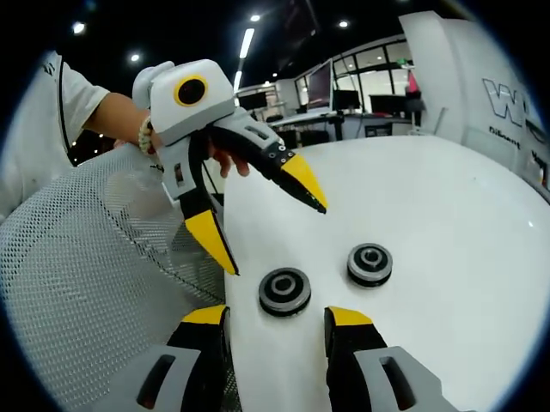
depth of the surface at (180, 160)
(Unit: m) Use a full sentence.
The surface at (180, 160) sits 0.130 meters from the camera.

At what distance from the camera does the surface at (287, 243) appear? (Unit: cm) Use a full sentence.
From the viewpoint of this photo, the surface at (287, 243) is 20.7 centimeters away.

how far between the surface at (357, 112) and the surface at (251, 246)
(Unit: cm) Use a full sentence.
Between the surface at (357, 112) and the surface at (251, 246), the distance is 294.4 centimeters.

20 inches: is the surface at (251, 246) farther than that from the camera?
nope

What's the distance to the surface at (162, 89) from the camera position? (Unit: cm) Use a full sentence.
The depth of the surface at (162, 89) is 8.9 centimeters.

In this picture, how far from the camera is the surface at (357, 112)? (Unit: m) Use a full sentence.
From the viewpoint of this photo, the surface at (357, 112) is 2.267 meters away.

